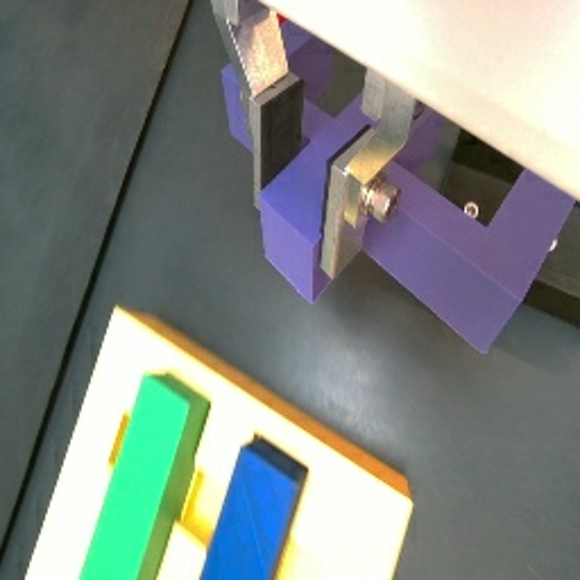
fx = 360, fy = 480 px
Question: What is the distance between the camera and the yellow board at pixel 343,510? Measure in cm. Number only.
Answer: 21.2

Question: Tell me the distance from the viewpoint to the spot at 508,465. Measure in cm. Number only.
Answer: 23.8

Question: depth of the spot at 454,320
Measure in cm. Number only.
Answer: 15.3

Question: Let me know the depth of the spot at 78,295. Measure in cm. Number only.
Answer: 33.3

